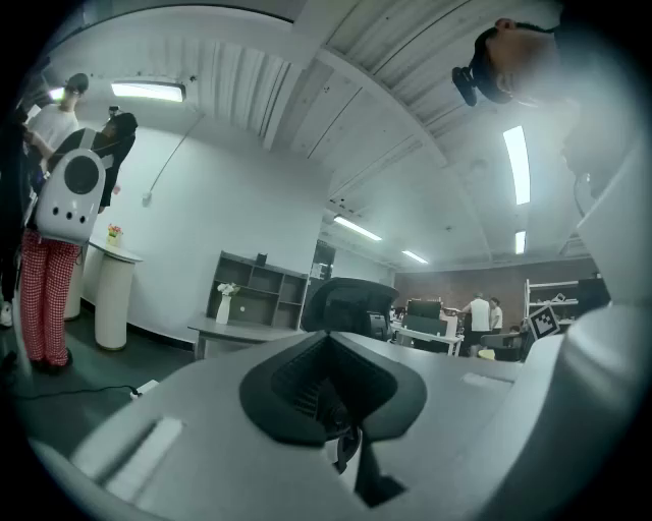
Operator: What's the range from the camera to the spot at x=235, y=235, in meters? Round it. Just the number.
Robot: 1.5
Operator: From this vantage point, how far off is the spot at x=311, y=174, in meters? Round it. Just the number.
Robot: 2.1
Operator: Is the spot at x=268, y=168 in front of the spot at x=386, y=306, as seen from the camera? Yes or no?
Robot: No.
